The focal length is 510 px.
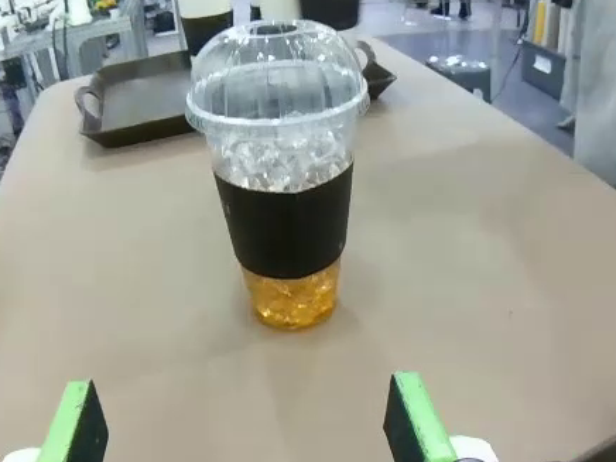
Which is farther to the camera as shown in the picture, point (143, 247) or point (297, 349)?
point (143, 247)

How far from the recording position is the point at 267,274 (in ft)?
0.928

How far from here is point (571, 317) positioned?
0.307 metres

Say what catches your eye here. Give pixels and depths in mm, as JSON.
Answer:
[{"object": "dark sleeve", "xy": [328, 2], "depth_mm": 504}]

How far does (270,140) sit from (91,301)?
20.5 cm

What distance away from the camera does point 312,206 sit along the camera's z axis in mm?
255

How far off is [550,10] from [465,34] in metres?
1.601

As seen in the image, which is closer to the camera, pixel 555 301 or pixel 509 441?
pixel 509 441

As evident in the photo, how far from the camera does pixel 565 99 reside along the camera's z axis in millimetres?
2674

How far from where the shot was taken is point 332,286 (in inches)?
12.13

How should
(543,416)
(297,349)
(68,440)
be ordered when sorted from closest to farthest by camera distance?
(68,440)
(543,416)
(297,349)

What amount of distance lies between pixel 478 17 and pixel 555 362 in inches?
222.75

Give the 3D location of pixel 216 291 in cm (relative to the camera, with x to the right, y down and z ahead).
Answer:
(-6.3, 4.2, 34.8)

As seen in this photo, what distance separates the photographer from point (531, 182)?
1.471 ft

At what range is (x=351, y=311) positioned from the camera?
0.327m

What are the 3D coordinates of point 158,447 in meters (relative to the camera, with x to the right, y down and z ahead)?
(-0.079, 0.115, 0.247)

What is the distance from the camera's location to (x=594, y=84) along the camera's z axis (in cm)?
50.1

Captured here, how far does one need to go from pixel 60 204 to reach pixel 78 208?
0.026 meters
